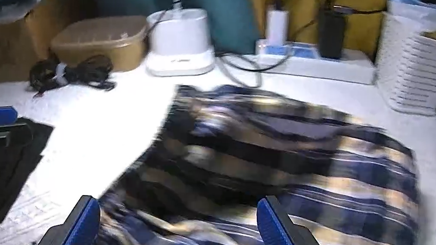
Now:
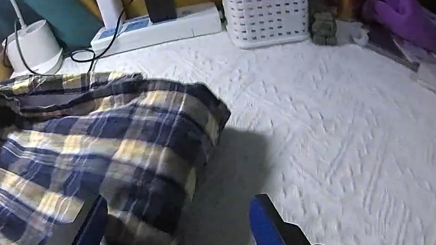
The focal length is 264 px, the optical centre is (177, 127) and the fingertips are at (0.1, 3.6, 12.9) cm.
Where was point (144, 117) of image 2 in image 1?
[397, 172]
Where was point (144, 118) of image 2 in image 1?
[398, 174]
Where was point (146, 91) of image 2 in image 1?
[387, 147]
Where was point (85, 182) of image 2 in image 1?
[369, 223]
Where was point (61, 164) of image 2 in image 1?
[335, 202]
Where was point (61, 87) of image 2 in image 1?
[304, 115]
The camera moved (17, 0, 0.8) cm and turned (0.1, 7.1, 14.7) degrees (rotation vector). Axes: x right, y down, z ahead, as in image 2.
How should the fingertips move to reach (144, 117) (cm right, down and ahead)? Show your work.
Same point in image 1: (397, 172)
Lens distortion: too large to triangulate
Depth ≈ 16.7 cm
Right of the camera = (x - centre x) * depth / focal length = (144 - 177) * 16.7 / 264 = -2.1 cm
Down from the camera = (y - centre y) * depth / focal length = (117 - 127) * 16.7 / 264 = -0.6 cm
From the fingertips = (right, down, depth) - fingertips = (-2.1, -0.6, 16.7) - (0.1, 3.6, 12.9) = (-2.2, -4.2, 3.8) cm
Would the fingertips close on that exact spot? no
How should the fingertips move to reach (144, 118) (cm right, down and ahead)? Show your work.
Same point in image 1: (398, 174)
Lens distortion: too large to triangulate
Depth ≈ 16.6 cm
Right of the camera = (x - centre x) * depth / focal length = (144 - 177) * 16.6 / 264 = -2.1 cm
Down from the camera = (y - centre y) * depth / focal length = (118 - 127) * 16.6 / 264 = -0.6 cm
From the fingertips = (right, down, depth) - fingertips = (-2.1, -0.6, 16.6) - (0.1, 3.6, 12.9) = (-2.2, -4.2, 3.7) cm
Would the fingertips close on that exact spot? no
